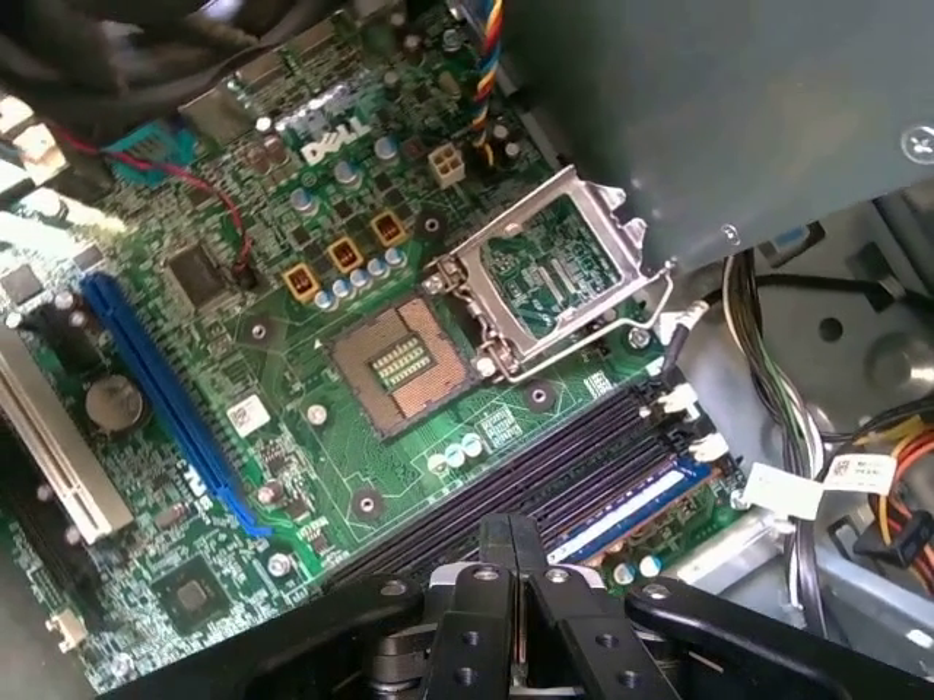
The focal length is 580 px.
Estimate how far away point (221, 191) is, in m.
0.212
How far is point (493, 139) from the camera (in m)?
0.212
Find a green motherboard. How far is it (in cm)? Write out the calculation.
Position in the image: (283, 368)
Endpoints: (162, 182), (392, 530)
Span in pixels = sqrt((392 - 162)^2 + (530 - 182)^2) = 417 px
Physical span ≈ 15.4 cm
Depth = focal length * physical span / span in pixels = 580 * 15.4 / 417 = 21.4 cm
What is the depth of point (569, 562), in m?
0.187
